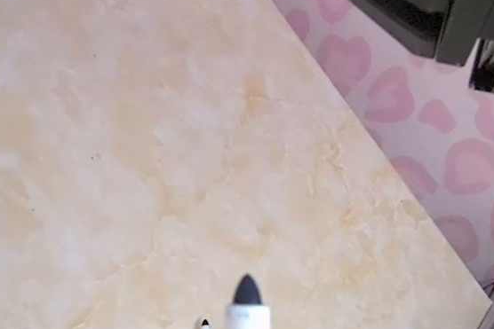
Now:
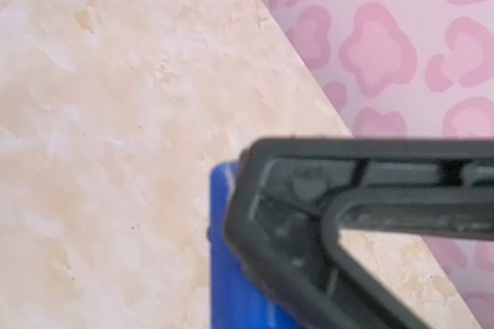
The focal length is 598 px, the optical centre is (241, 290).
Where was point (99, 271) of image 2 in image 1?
[59, 202]
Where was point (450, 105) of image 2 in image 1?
hidden
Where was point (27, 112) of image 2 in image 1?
out of view
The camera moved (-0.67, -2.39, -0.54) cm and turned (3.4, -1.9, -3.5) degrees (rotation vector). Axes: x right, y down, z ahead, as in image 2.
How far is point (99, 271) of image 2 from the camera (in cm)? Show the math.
Same point in image 1: (59, 202)
Lens distortion: small, but non-square pixels can throw off triangulation
Estimated depth ≈ 38.2 cm
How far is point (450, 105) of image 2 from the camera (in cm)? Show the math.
Same point in image 1: hidden, so can't triangulate
Estimated depth ≈ 61.5 cm
